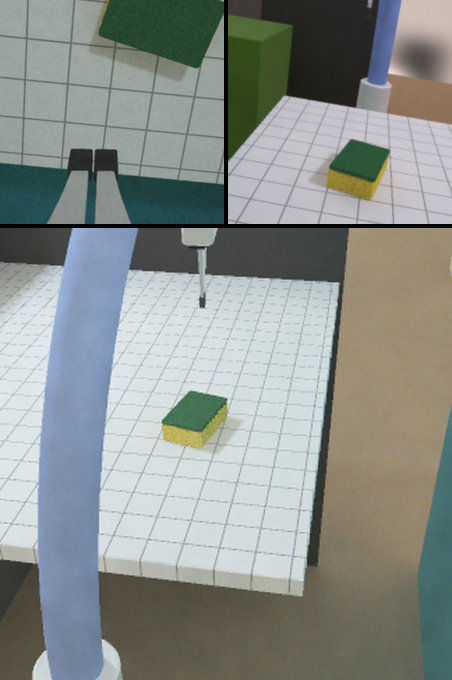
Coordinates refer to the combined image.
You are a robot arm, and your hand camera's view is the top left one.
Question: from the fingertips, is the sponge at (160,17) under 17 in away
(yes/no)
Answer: Yes

